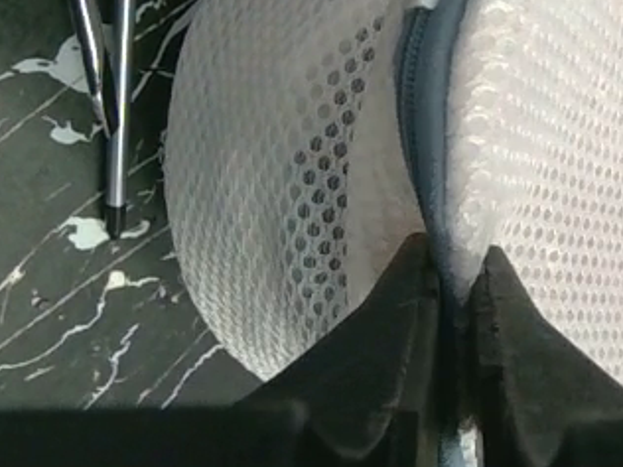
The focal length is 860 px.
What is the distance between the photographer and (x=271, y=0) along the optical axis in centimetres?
17.3

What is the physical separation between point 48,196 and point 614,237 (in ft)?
0.45

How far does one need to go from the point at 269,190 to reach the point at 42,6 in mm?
74

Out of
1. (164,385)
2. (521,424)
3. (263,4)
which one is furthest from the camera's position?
(164,385)

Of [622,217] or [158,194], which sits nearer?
[622,217]

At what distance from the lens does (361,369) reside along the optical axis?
0.09m

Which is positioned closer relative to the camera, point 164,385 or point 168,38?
point 168,38

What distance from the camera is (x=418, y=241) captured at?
136 millimetres

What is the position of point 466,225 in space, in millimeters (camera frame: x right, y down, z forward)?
(22, -1, 119)

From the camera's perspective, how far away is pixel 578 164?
14.1 centimetres

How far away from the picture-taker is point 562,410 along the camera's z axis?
7.6 cm

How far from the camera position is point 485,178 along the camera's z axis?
0.396ft

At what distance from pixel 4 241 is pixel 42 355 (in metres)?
0.04

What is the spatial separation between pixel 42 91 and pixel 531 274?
126 mm

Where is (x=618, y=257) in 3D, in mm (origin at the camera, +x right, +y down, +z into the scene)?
(59, 5, 159)

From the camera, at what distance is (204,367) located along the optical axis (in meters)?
0.28

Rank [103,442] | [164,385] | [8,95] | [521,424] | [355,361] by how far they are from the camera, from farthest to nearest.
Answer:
[164,385] > [8,95] > [355,361] > [521,424] > [103,442]

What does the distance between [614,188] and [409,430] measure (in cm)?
9.5

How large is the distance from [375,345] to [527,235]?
0.150 feet

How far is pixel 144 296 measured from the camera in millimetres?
255

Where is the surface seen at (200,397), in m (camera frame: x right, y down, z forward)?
(-0.034, 0.052, 0.289)

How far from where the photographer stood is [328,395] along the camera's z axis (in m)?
0.08
